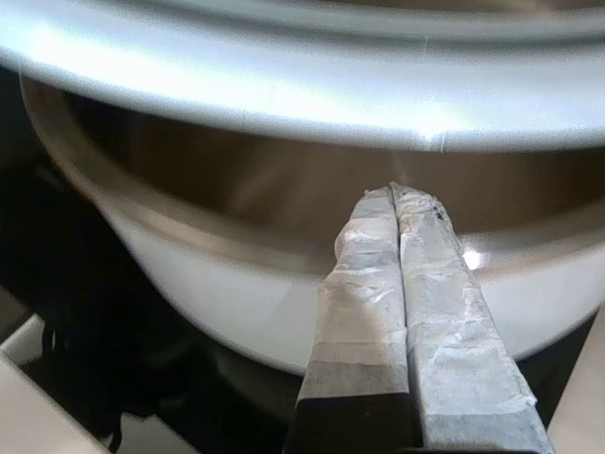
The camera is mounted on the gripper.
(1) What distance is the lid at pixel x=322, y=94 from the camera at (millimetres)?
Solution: 103 mm
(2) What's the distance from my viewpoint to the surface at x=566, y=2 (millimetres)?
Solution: 285 mm
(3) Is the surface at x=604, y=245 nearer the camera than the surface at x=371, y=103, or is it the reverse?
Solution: the surface at x=371, y=103
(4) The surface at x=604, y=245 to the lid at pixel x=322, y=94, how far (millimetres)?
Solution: 100 mm
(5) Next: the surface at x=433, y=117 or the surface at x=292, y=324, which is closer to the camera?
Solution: the surface at x=433, y=117
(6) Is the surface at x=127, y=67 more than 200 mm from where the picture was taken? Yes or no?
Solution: no
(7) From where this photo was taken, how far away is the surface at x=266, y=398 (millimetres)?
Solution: 233 mm
